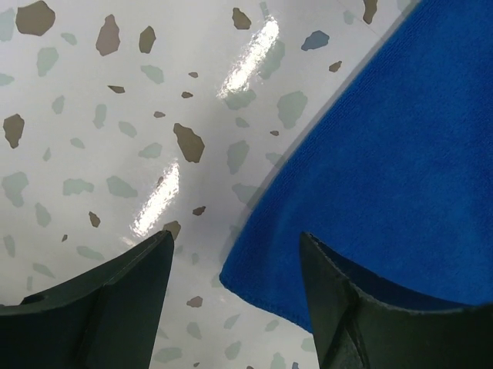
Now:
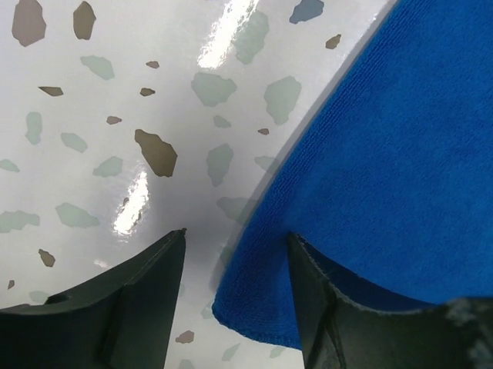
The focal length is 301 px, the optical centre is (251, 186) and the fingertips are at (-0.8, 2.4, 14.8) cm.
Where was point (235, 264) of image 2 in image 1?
[241, 239]
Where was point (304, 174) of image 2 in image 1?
[303, 170]
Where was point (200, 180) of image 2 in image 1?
[221, 168]
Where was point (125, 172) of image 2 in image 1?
[162, 156]
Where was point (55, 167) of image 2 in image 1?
[110, 147]
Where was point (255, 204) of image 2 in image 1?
[263, 192]
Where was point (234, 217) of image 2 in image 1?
[245, 201]
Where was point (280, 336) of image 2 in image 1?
[273, 305]
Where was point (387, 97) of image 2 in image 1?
[375, 113]
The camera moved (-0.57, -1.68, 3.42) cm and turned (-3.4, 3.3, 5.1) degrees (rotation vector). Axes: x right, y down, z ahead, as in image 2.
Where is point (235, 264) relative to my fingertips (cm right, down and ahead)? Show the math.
In image 1: (241, 239)
Lens distortion: small
Without the rotation = (241, 239) rotated by (3.4, -3.3, -5.1) degrees = (228, 222)
Shift in y = 222 − 264 = -42 px
Pixels from centre = 222 − 186 = 36 px
Depth = (focal length × move down − pixels from centre × move ahead) ÷ shift = (301 × (-1.68) − 36 × 3.42) ÷ (-42) = (-505.68 − 123.12) ÷ (-42) = -628.8 ÷ (-42) = 15.0 cm
Right of the camera = (x − centre x) × depth ÷ focal length = (235 − 251) × 15.0 ÷ 301 = -0.8 cm
Down from the camera = (y − centre y) × depth ÷ focal length = (264 − 186) × 15.0 ÷ 301 = 3.9 cm
Offset = (right, down, depth) − fingertips = (-0.8, 3.9, 15.0) − (-0.8, 2.4, 14.8) = (0.0, 1.5, 0.2) cm
Would the fingertips close on that exact spot? maybe
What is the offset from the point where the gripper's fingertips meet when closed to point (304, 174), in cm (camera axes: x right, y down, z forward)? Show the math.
In image 1: (303, 170)
Lens distortion: small
Without the rotation = (303, 170) rotated by (3.4, -3.3, -5.1) degrees = (283, 148)
Shift in y = 148 − 174 = -26 px
Pixels from centre = 148 − 186 = -38 px
Depth = (focal length × move down − pixels from centre × move ahead) ÷ shift = (301 × (-1.68) − (-38) × 3.42) ÷ (-26) = (-505.68 − (-129.96)) ÷ (-26) = -375.72 ÷ (-26) = 14.5 cm
Right of the camera = (x − centre x) × depth ÷ focal length = (304 − 251) × 14.5 ÷ 301 = 2.6 cm
Down from the camera = (y − centre y) × depth ÷ focal length = (174 − 186) × 14.5 ÷ 301 = -0.6 cm
Offset = (right, down, depth) − fingertips = (2.6, -0.6, 14.5) − (-0.8, 2.4, 14.8) = (3.4, -3.0, -0.3) cm
Would the fingertips close on that exact spot? no
